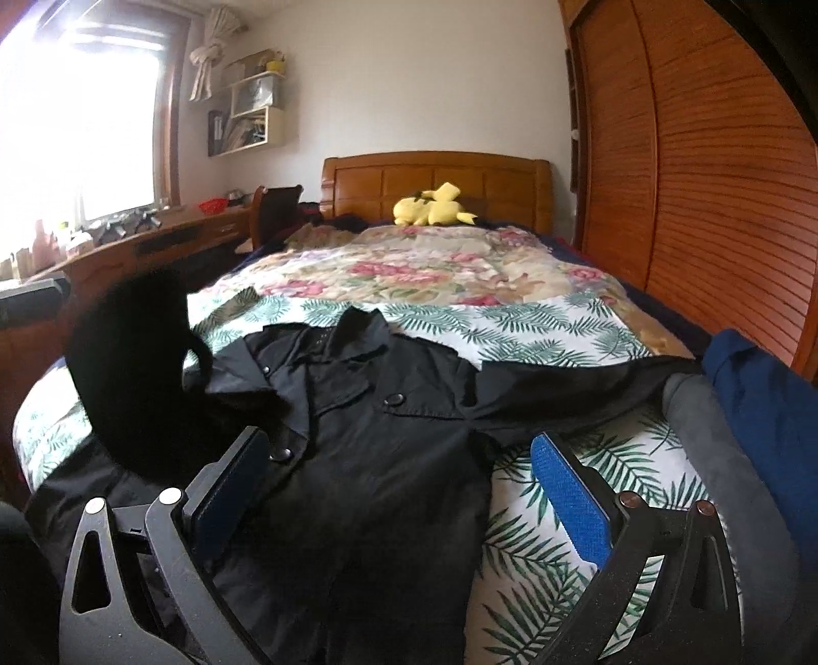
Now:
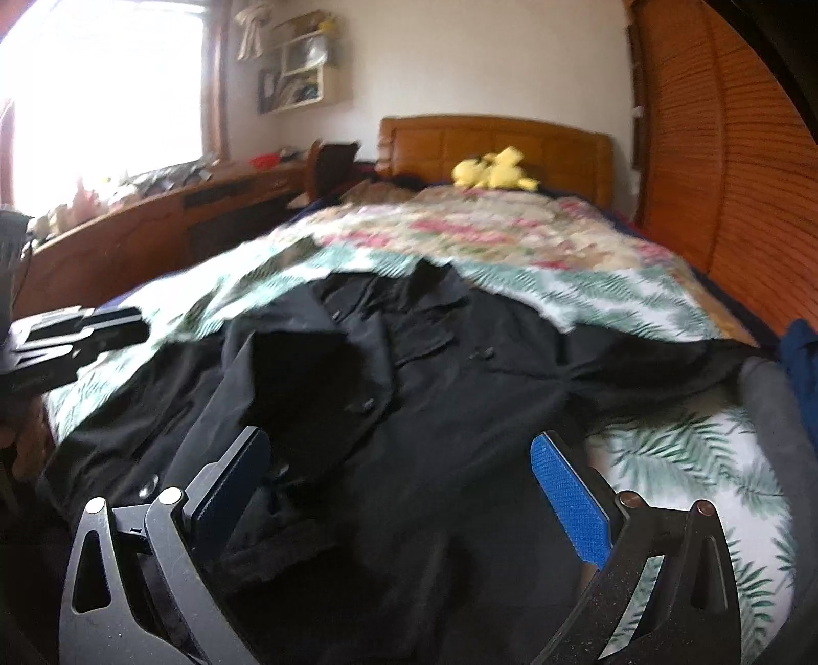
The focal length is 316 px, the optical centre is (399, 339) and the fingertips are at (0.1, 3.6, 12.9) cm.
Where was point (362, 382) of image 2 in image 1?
[285, 433]
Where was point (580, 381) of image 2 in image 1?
[484, 420]
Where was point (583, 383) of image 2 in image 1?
[486, 422]
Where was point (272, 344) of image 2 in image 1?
[211, 398]
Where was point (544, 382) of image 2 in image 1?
[449, 423]
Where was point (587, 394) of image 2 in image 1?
[489, 432]
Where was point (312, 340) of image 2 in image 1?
[244, 395]
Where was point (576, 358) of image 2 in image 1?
[481, 399]
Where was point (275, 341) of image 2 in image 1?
[214, 396]
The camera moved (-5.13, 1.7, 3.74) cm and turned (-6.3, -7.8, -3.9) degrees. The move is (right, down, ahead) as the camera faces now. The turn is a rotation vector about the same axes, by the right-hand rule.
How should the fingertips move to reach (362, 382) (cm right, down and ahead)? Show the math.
In image 1: (285, 433)
Lens distortion: too large to triangulate
Depth ≈ 31.9 cm
Right of the camera = (x - centre x) × depth / focal length = (362 - 399) × 31.9 / 316 = -3.7 cm
Down from the camera = (y - centre y) × depth / focal length = (382 - 339) × 31.9 / 316 = 4.3 cm
Offset = (right, down, depth) - fingertips = (-3.7, 4.3, 31.9) - (0.1, 3.6, 12.9) = (-3.8, 0.7, 19.0) cm
Is that point where the fingertips would close? no
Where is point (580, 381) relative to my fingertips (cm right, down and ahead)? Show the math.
In image 1: (484, 420)
Lens distortion: too large to triangulate
Depth ≈ 27.5 cm
Right of the camera ≈ 18.0 cm
Down from the camera ≈ 4.1 cm
Offset = (right, down, depth) - fingertips = (18.0, 4.1, 27.5) - (0.1, 3.6, 12.9) = (17.9, 0.5, 14.6) cm
Is that point where the fingertips would close? no
